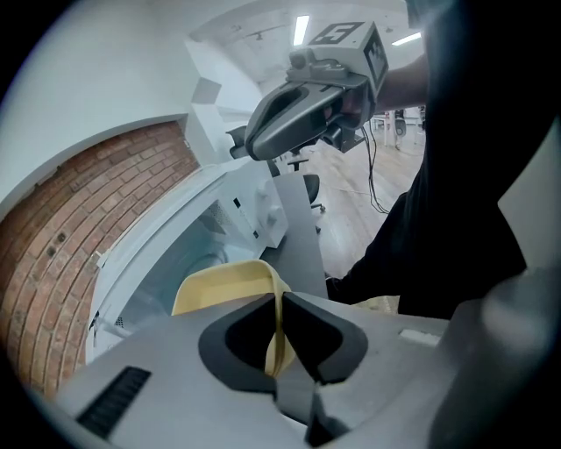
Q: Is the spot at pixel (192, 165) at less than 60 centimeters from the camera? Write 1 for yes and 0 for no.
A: 0
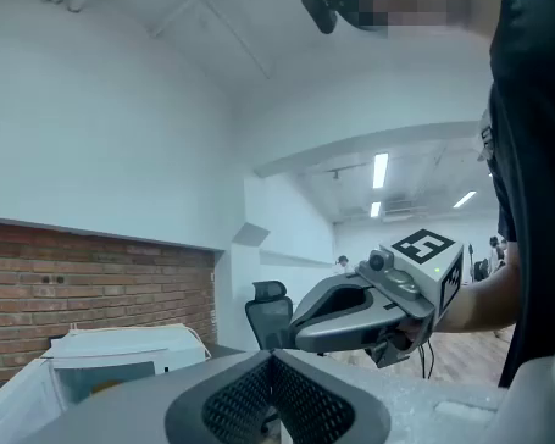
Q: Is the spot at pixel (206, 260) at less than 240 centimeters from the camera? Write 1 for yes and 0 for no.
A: 1
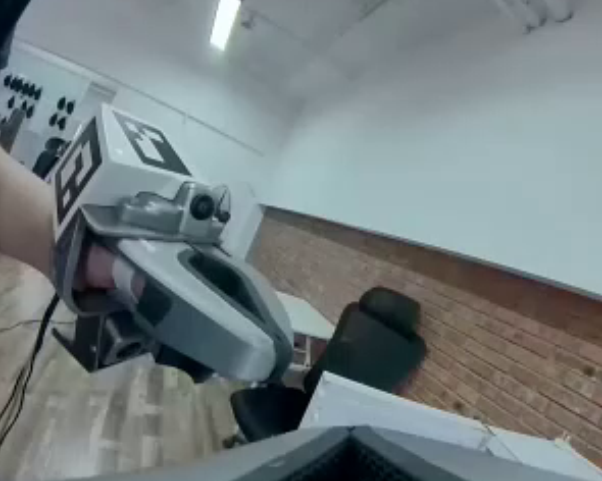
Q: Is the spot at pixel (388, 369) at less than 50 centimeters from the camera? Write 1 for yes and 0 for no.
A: 0
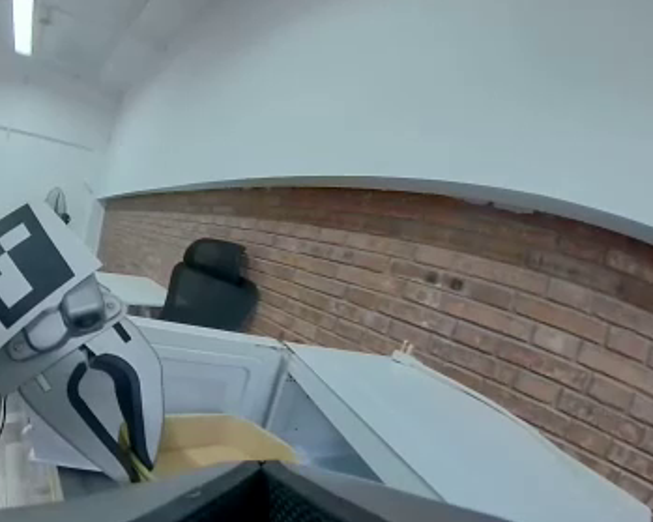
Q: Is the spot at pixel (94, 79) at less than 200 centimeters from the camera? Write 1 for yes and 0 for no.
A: 0
